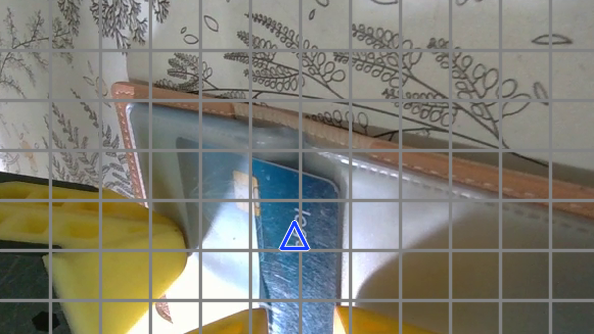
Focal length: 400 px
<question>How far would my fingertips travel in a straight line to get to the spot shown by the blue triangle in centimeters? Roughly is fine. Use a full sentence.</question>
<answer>The spot shown by the blue triangle is located 2 cm from the end effector's fingertips.</answer>
